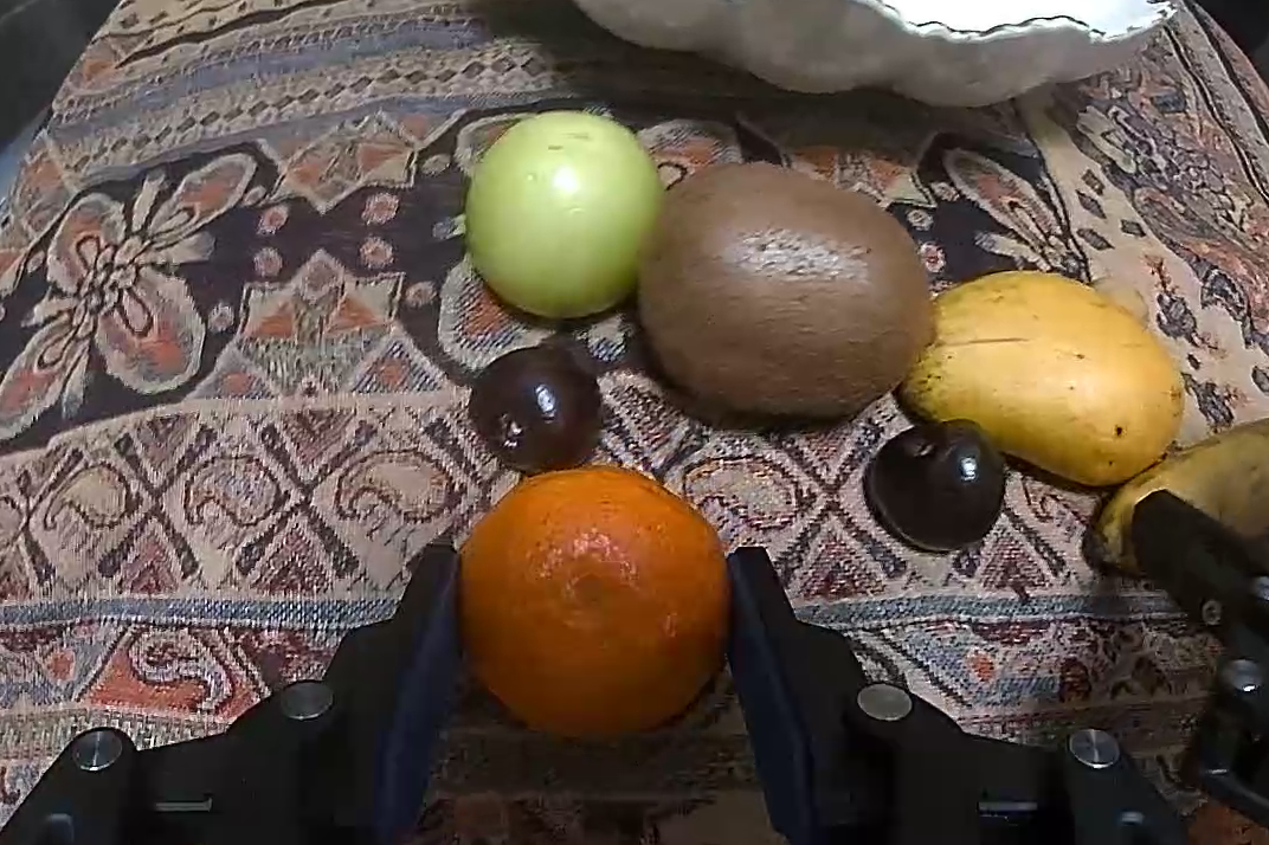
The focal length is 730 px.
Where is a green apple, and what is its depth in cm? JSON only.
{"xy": [564, 213], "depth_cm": 15.0}
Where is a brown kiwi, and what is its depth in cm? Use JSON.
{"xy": [786, 290], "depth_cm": 12.9}
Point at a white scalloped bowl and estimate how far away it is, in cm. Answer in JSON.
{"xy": [839, 51], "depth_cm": 15.9}
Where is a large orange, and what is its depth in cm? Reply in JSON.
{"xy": [597, 619], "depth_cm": 10.0}
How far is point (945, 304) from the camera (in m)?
0.153
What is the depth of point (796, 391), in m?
0.136
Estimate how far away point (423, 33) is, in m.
0.233
